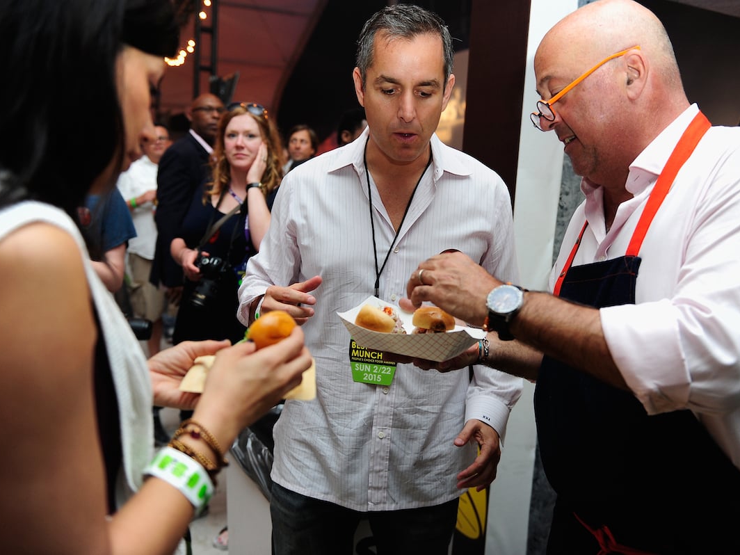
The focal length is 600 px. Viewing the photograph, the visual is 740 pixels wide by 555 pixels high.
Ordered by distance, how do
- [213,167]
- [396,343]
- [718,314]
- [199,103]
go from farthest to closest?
1. [199,103]
2. [213,167]
3. [396,343]
4. [718,314]

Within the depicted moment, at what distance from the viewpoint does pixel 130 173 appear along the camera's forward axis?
17.9ft

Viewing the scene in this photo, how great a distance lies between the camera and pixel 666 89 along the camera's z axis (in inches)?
61.4

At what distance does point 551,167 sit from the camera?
8.11 ft

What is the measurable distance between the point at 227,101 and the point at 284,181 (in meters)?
4.37

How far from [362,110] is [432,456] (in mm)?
2947

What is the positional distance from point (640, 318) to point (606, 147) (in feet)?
2.06

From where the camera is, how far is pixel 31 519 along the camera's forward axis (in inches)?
29.7

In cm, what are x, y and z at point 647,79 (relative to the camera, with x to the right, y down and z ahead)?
(72, -51, 154)

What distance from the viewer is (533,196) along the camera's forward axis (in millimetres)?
2494

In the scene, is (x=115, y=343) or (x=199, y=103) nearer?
(x=115, y=343)

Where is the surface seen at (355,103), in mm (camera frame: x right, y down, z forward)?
(-151, -1771, 6138)

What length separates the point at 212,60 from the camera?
28.9ft

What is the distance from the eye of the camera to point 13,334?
719mm

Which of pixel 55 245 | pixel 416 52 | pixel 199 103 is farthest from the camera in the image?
pixel 199 103

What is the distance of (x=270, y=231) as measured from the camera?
206 centimetres

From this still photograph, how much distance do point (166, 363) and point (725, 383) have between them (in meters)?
1.13

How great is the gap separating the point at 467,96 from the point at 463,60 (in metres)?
0.98

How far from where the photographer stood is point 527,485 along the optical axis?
2675 mm

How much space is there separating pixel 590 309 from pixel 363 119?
329 cm

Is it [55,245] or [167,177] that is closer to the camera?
[55,245]

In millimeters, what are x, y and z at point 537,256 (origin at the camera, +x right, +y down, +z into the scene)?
(716, -88, 2546)
